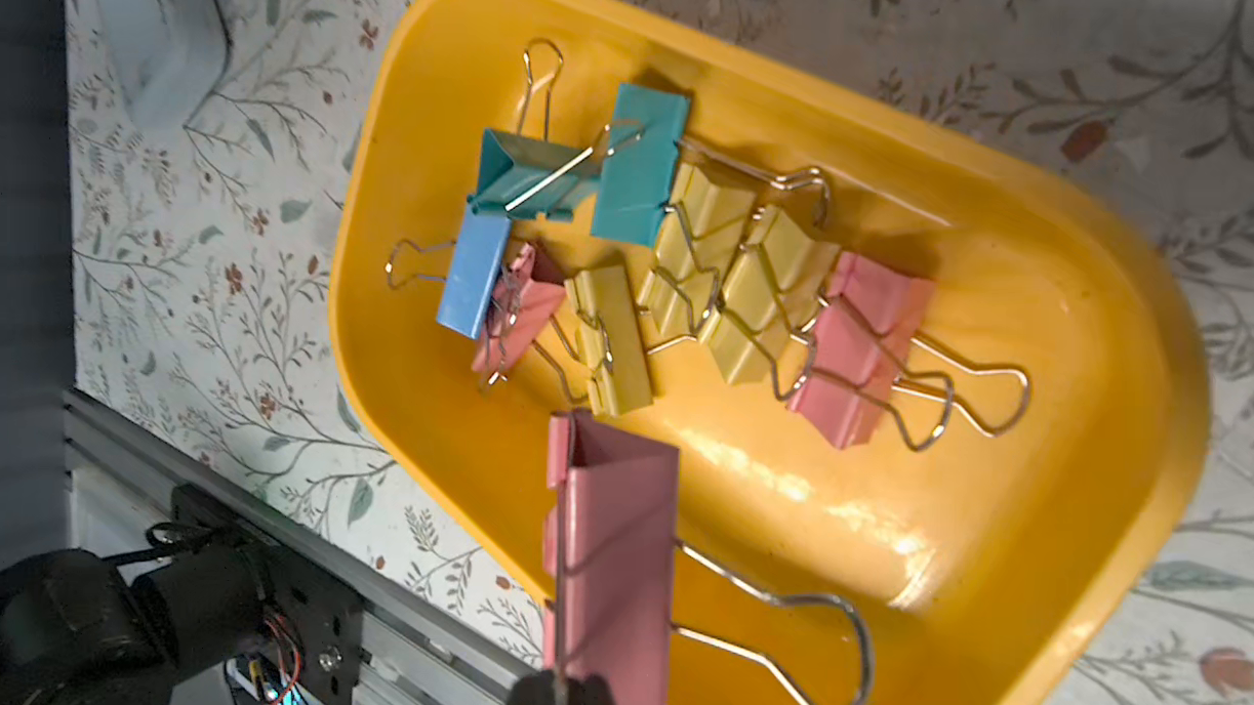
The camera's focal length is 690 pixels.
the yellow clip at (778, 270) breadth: 2.7 centimetres.
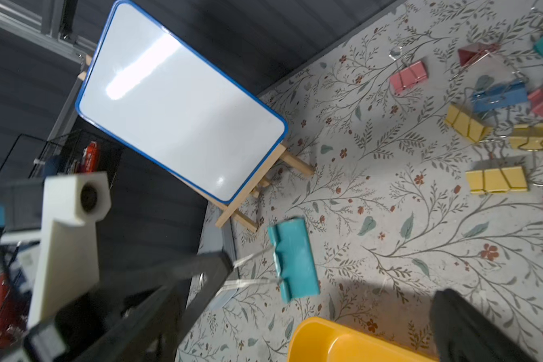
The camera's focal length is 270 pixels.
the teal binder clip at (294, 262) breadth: 2.6 centimetres.
